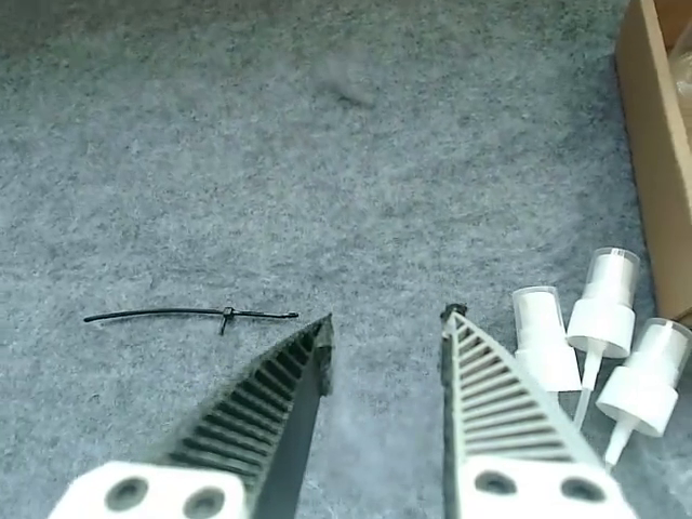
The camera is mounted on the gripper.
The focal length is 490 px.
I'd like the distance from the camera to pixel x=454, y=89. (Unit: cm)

26.2 cm

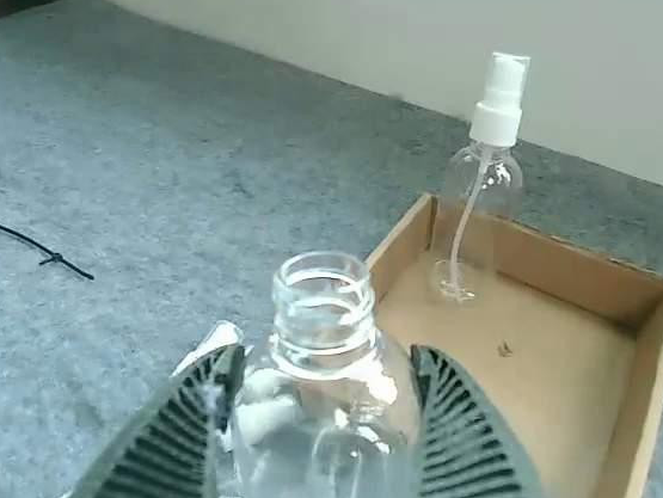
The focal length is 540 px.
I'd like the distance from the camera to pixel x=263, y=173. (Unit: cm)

42.2 cm

